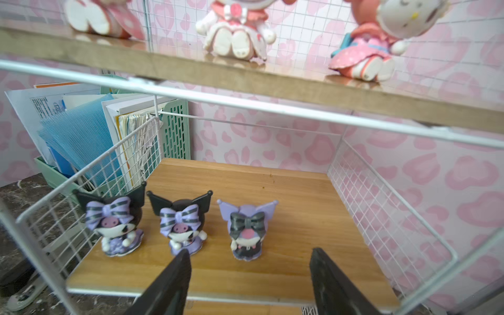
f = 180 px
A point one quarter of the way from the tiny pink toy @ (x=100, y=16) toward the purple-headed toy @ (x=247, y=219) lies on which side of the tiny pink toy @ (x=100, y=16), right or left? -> Right.
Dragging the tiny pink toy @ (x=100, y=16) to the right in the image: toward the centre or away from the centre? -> Toward the centre.
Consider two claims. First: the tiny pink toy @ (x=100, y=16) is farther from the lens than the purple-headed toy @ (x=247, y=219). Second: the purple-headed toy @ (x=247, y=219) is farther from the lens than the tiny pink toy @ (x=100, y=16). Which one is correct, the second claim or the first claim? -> The second claim.
